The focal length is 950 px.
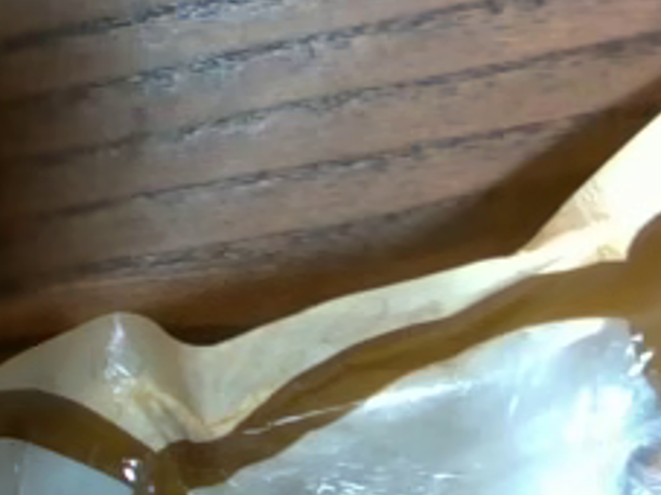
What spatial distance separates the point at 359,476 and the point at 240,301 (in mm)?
23

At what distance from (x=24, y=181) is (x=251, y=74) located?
0.026 m

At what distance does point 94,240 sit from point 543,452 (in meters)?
0.052

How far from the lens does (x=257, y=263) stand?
10.5cm

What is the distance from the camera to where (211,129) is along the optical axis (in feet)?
0.328

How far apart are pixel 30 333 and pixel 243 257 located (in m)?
0.025

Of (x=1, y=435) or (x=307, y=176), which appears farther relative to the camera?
(x=307, y=176)

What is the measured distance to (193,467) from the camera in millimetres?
93

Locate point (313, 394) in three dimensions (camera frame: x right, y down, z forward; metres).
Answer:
(-0.002, 0.015, 0.096)

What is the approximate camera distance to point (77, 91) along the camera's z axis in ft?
0.310

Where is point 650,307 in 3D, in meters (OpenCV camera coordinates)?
(0.032, 0.006, 0.105)

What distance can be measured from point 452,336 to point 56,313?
0.135ft

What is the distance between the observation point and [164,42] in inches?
3.81

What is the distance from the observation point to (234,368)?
98 millimetres

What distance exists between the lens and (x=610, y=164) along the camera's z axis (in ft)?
0.359

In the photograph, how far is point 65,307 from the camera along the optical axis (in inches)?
3.87

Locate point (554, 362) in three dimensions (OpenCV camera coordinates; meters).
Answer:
(0.022, 0.012, 0.102)

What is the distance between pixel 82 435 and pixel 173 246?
24mm

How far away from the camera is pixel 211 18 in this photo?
0.321ft
